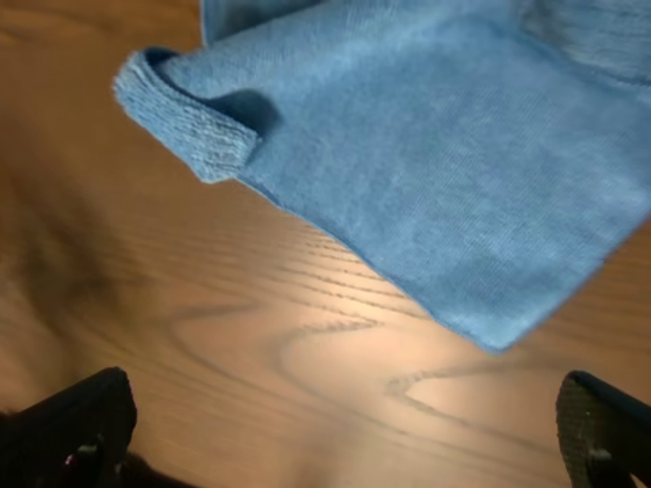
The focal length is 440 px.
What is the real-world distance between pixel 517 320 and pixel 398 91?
14.4 centimetres

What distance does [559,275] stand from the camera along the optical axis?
230 mm

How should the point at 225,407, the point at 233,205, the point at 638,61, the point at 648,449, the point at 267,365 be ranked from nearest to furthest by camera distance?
the point at 648,449, the point at 638,61, the point at 233,205, the point at 267,365, the point at 225,407

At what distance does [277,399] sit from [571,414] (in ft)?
0.903

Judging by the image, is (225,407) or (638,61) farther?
(225,407)

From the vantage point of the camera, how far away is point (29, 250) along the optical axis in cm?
40.4

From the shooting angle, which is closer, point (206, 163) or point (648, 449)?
point (648, 449)

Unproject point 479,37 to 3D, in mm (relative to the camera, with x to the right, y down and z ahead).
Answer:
(76, -102, 213)

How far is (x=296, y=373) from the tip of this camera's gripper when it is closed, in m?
0.235

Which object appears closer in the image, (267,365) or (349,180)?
(349,180)

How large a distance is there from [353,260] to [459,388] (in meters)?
0.104

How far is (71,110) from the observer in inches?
13.19

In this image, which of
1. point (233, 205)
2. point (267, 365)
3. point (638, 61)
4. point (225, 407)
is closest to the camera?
point (638, 61)

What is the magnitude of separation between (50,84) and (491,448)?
1.331 feet

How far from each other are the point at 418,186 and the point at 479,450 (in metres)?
0.176

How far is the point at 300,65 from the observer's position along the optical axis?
0.233 metres

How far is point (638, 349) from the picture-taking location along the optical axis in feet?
0.738

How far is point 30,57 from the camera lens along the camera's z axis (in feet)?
1.104

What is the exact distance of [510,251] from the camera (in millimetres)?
237

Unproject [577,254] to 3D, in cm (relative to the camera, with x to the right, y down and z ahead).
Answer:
(13.1, 0.5, 22.4)

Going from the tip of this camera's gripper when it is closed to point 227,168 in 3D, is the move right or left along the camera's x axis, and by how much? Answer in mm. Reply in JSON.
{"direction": "left", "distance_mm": 61}

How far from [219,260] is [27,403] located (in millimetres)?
333

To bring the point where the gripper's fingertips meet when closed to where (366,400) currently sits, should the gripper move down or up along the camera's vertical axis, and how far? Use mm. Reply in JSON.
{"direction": "down", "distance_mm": 74}

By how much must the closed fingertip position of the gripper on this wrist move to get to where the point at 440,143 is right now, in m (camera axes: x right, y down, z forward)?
(0.059, -0.089, 0.140)

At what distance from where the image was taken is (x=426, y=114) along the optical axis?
0.234 m

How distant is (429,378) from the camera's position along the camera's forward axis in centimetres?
27.9

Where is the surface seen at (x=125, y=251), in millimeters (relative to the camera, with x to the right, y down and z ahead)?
(-159, 6, 355)
